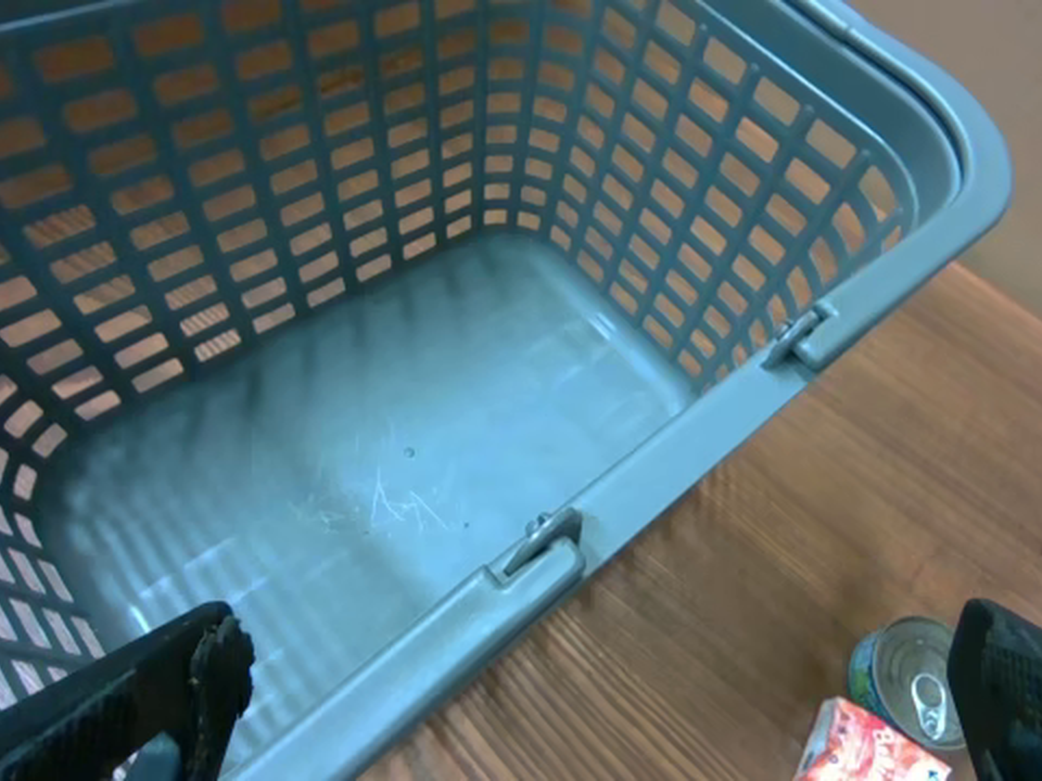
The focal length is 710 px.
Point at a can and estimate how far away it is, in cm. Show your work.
Pixel: (899, 690)
Edges: (896, 620), (908, 735)
Apparent size = sqrt((908 - 896)^2 + (735 - 620)^2) = 116 px
Physical size: about 6.4 cm
Distance from the camera = focal length * physical size / apparent size = 710 * 6.4 / 116 = 39.2 cm
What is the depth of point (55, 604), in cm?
32.2
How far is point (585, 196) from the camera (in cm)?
47.2
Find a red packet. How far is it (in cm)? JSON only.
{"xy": [856, 747], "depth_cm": 38.9}
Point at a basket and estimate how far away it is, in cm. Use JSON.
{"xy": [385, 272], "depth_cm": 47.7}
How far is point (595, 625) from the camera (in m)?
0.428
